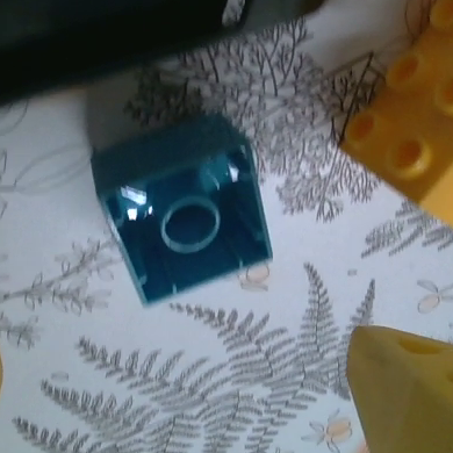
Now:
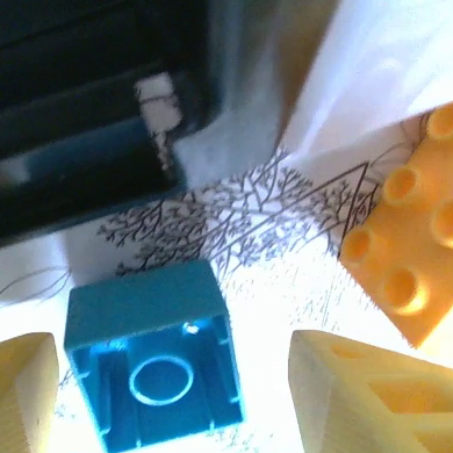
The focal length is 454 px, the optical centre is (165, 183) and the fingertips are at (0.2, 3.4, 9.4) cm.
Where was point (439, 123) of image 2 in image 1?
[441, 13]
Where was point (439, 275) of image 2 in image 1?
[440, 141]
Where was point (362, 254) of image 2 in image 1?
[366, 135]
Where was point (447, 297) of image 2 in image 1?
[447, 158]
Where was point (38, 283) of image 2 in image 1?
[61, 163]
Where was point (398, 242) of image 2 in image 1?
[401, 119]
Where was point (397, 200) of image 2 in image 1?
[401, 84]
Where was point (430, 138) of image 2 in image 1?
[432, 27]
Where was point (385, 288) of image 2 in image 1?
[390, 154]
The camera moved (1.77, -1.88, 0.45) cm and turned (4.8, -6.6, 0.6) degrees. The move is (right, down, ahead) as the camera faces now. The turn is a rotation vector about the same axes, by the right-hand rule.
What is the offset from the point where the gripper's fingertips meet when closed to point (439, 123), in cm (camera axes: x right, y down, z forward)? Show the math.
Same point in image 1: (441, 13)
Lens distortion: small
Without the rotation = (441, 13) rotated by (-4.8, 6.6, -0.6) degrees = (507, 40)
Disparity in y = 40 − 123 = -83 px
Pixels from centre = 40 − 183 = -143 px
Depth = (focal length × move down − pixels from centre × move ahead) / disparity = (454 × (-1.88) − (-143) × 0.45) / (-83) = (-853.52 − (-64.35)) / (-83) = -789.17 / (-83) = 9.5 cm
Right of the camera = (x − centre x) × depth / focal length = (439 − 165) × 9.5 / 454 = 5.7 cm
Down from the camera = (y − centre y) × depth / focal length = (123 − 183) × 9.5 / 454 = -1.3 cm
From the fingertips = (right, down, depth) − fingertips = (5.7, -1.3, 9.5) − (0.2, 3.4, 9.4) = (5.5, -4.7, 0.1) cm
If I closed now, would that point be between the fingertips? no
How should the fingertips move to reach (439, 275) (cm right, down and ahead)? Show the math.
Same point in image 1: (440, 141)
Lens distortion: small
Without the rotation = (440, 141) rotated by (-4.8, 6.6, -0.6) degrees = (515, 174)
Disparity in y = 174 − 275 = -101 px
Pixels from centre = 174 − 183 = -9 px
Depth = (focal length × move down − pixels from centre × move ahead) / disparity = (454 × (-1.88) − (-9) × 0.45) / (-101) = (-853.52 − (-4.05)) / (-101) = -849.47 / (-101) = 8.4 cm
Right of the camera = (x − centre x) × depth / focal length = (439 − 165) × 8.4 / 454 = 5.1 cm
Down from the camera = (y − centre y) × depth / focal length = (275 − 183) × 8.4 / 454 = 1.7 cm
From the fingertips = (right, down, depth) − fingertips = (5.1, 1.7, 8.4) − (0.2, 3.4, 9.4) = (4.9, -1.7, -1.0) cm
If I closed now, would that point be between the fingertips? no
